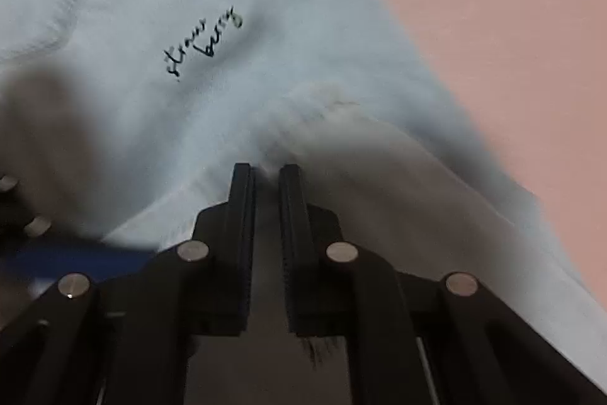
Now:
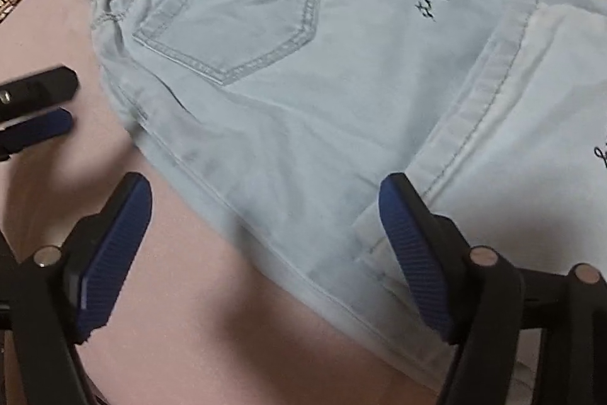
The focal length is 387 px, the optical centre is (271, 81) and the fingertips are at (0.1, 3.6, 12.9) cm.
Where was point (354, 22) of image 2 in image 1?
[105, 39]
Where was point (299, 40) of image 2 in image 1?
[49, 43]
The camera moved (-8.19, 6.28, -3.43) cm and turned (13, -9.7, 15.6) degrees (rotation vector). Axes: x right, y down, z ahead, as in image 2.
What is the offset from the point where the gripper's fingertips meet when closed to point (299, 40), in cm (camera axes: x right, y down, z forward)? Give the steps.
In image 1: (49, 43)
Lens distortion: too large to triangulate
Depth by eye ≈ 19.5 cm
Right of the camera = (x - centre x) * depth / focal length = (299 - 271) * 19.5 / 387 = 1.4 cm
Down from the camera = (y - centre y) * depth / focal length = (40 - 81) * 19.5 / 387 = -2.1 cm
From the fingertips = (right, down, depth) - fingertips = (1.4, -2.1, 19.5) - (0.1, 3.6, 12.9) = (1.3, -5.7, 6.6) cm
Between the fingers? no
